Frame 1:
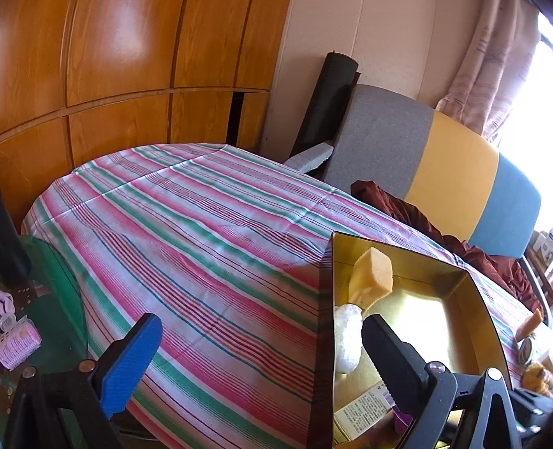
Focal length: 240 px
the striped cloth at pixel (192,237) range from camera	32.5 cm
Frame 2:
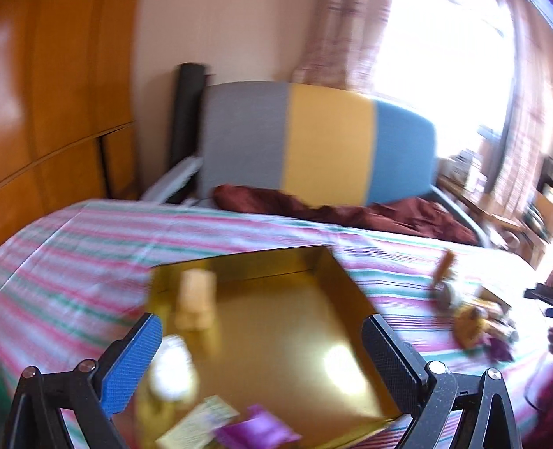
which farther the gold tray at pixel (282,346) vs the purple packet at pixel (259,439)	The gold tray
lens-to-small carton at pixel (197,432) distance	13.8 cm
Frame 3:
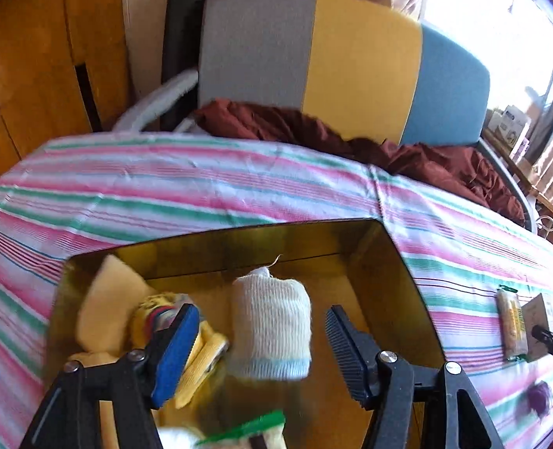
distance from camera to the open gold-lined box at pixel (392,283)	17.3 cm
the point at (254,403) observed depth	13.5 cm
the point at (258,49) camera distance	63.1 cm
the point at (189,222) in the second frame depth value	49.2 cm
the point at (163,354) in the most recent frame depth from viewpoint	6.8 cm
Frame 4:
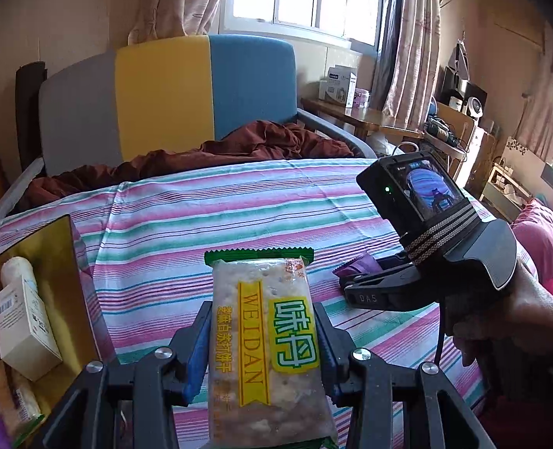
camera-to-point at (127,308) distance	19.9 cm
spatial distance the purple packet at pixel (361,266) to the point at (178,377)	22.4 cm
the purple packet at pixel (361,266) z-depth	24.9 cm
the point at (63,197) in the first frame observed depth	33.5 cm
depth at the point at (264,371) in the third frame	12.4 cm
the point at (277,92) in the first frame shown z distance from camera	126.2 cm
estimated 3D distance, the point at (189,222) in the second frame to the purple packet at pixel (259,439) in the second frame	43.7 cm
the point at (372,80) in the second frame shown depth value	102.5 cm
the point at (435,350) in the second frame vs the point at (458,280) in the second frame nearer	The point at (435,350) in the second frame
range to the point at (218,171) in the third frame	29.0 cm
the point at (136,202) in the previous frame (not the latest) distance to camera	24.9 cm
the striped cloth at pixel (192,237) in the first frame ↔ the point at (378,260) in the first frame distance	25.0 cm
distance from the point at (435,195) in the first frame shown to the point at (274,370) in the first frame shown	98.7 cm
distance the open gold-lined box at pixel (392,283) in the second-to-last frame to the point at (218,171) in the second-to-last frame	23.1 cm
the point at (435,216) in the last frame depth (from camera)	12.4 cm
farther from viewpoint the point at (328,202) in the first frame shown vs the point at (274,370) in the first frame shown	The point at (328,202) in the first frame shown
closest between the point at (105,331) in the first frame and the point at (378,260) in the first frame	The point at (105,331) in the first frame
